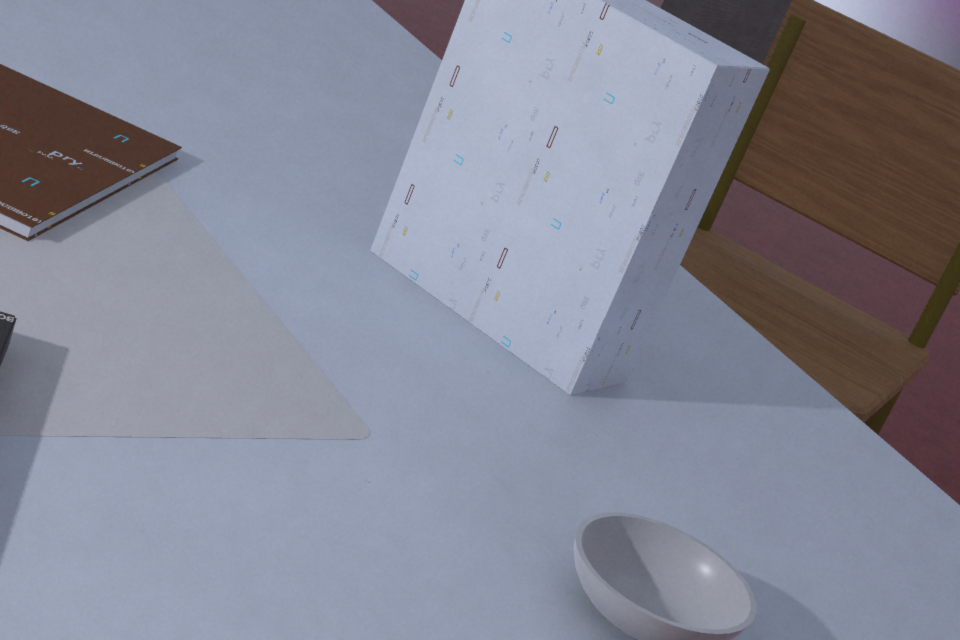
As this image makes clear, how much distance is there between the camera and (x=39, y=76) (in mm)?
1113

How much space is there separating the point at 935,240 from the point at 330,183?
1554 mm

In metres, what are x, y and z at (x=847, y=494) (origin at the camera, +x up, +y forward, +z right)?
(-0.104, 0.991, 0.218)

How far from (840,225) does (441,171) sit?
1.637m

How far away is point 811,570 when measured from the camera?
34.84 inches

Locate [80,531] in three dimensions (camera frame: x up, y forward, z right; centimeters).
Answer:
(-8.6, 67.5, -16.2)

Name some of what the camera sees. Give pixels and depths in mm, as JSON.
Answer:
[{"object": "box", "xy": [565, 175], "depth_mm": 956}]

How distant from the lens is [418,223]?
3.368 feet

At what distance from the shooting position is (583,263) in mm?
955

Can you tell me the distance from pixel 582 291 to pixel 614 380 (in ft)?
0.241

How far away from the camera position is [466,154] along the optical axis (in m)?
0.999

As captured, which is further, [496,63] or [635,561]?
[496,63]

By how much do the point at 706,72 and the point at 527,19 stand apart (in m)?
0.123

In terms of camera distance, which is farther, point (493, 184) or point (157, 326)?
point (493, 184)

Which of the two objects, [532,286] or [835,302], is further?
[835,302]

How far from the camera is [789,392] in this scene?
1104 mm

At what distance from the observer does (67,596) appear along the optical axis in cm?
63.5

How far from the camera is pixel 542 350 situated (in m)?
0.978
